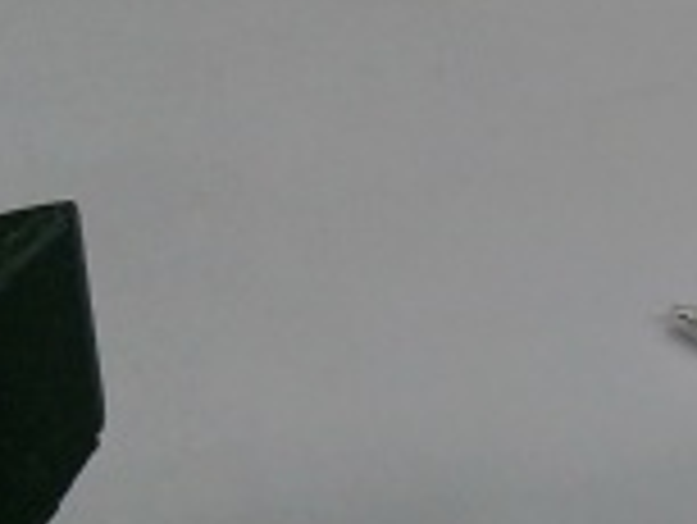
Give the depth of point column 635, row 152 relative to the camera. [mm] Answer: The camera is 280 mm from point column 635, row 152.
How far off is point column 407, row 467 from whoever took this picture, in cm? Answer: Roughly 21.1 cm.
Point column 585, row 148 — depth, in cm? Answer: Roughly 28.0 cm.
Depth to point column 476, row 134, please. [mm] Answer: About 283 mm from the camera.
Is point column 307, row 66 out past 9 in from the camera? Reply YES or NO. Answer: YES
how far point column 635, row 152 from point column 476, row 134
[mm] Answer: roughly 47 mm
